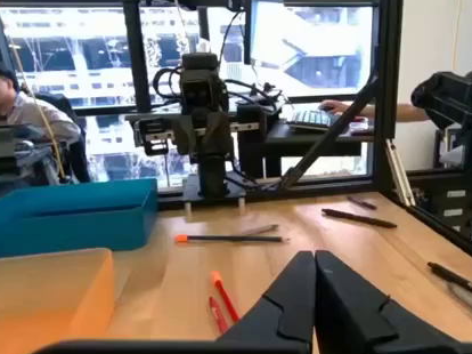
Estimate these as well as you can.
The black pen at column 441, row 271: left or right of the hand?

Right.

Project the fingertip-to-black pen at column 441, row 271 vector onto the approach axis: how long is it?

31.6 cm more.

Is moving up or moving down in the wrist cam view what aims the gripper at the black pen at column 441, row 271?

Go down to aim at the black pen at column 441, row 271.

